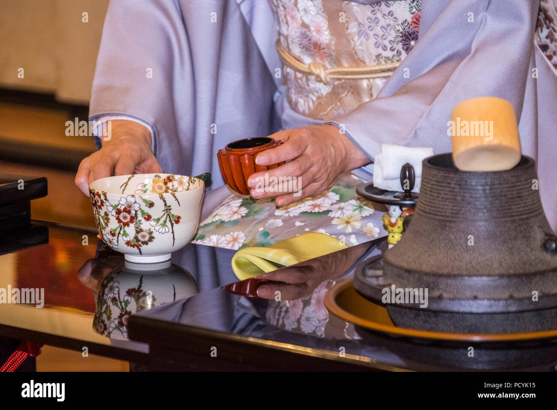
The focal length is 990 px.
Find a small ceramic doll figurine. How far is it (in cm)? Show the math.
Pixel: (393, 224)
Edges: (391, 247), (393, 205)
Span in the image = sqrt((393 - 391)**2 + (247 - 205)**2) = 42 px
True span ~ 4.4 cm
Depth = focal length * true span / span in the image = 990 * 4.4 / 42 = 103.7 cm
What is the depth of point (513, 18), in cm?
128.5
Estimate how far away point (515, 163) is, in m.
0.80
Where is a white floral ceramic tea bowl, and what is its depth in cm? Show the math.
Pixel: (147, 213)
Edges: (94, 215), (199, 211)
Span in the image = sqrt((199 - 94)**2 + (215 - 211)**2) = 105 px
True span ~ 11.1 cm
Depth = focal length * true span / span in the image = 990 * 11.1 / 105 = 104.7 cm
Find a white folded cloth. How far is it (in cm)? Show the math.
Pixel: (395, 164)
Edges: (373, 178), (432, 148)
Span in the image = sqrt((432 - 373)**2 + (178 - 148)**2) = 66 px
True span ~ 7.2 cm
Depth = focal length * true span / span in the image = 990 * 7.2 / 66 = 108.0 cm
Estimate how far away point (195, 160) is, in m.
1.70
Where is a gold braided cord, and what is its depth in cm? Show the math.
Pixel: (335, 70)
Edges: (280, 60), (390, 74)
Span in the image = sqrt((390 - 280)**2 + (74 - 60)**2) = 111 px
True span ~ 16.6 cm
Depth = focal length * true span / span in the image = 990 * 16.6 / 111 = 148.1 cm
